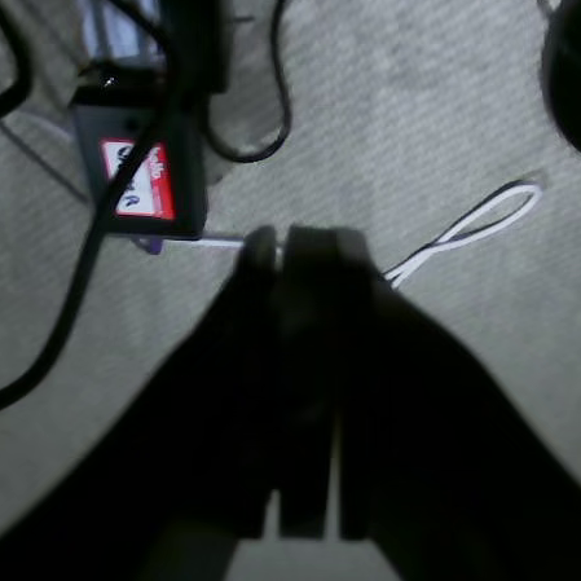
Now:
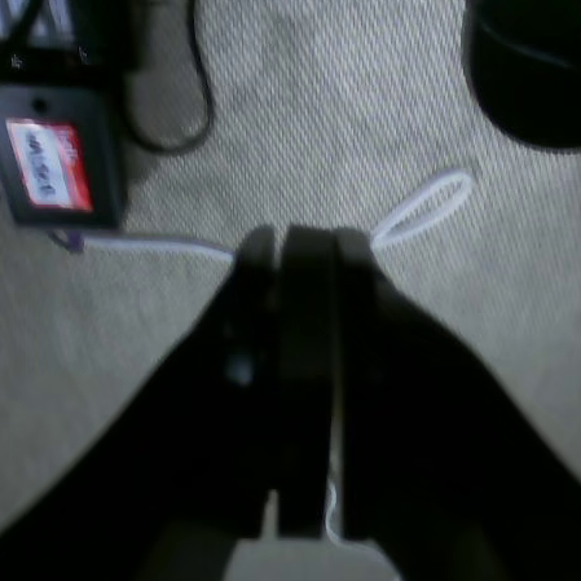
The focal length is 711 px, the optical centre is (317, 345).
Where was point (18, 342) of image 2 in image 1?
[91, 326]
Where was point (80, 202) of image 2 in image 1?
[164, 211]
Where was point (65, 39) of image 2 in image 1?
[155, 59]
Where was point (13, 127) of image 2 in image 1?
[106, 145]
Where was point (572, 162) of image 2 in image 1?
out of view
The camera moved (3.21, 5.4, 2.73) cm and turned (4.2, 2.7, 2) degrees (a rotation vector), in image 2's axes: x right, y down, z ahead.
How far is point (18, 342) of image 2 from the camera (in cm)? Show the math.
In image 1: (91, 326)
Lens distortion: small
With the camera's turn undone = (91, 326) rotated by (-4.2, -2.7, -2) degrees = (54, 387)
Shift in y = 387 - 342 = 45 px
Pixels from centre = 387 - 345 = 42 px
Depth = (focal length * move down - pixels from centre * move ahead) / shift = (711 * 5.4 - 42 * 2.73) / 45 = (3839.4 - 114.66) / 45 = 3724.74 / 45 = 82.8 cm
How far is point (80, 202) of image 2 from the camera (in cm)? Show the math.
In image 1: (164, 211)
Lens distortion: small
With the camera's turn undone = (164, 211) rotated by (-4.2, -2.7, -2) degrees = (127, 269)
Shift in y = 269 - 202 = 67 px
Pixels from centre = 269 - 345 = -76 px
Depth = (focal length * move down - pixels from centre * move ahead) / shift = (711 * 5.4 - (-76) * 2.73) / 67 = (3839.4 - (-207.48)) / 67 = 4046.88 / 67 = 60.4 cm
